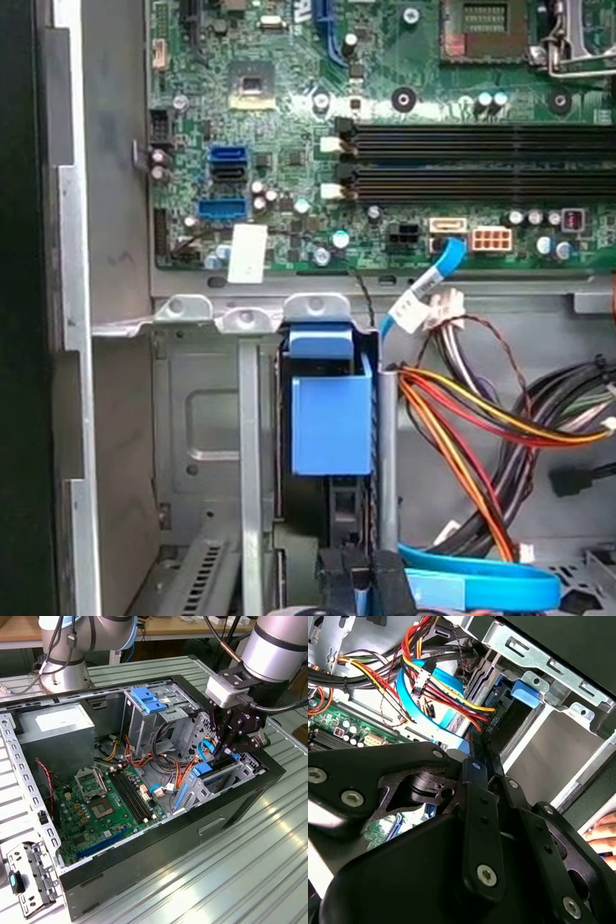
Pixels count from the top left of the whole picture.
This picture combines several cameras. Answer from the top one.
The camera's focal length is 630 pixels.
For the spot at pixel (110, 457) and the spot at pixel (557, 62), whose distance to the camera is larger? spot at pixel (557, 62)
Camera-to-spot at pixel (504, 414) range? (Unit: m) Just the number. 0.243
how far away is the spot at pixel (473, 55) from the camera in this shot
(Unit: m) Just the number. 0.299
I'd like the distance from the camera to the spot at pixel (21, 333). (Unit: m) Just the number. 0.148
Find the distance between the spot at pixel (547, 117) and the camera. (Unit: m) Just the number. 0.300
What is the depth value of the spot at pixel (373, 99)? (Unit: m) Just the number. 0.301
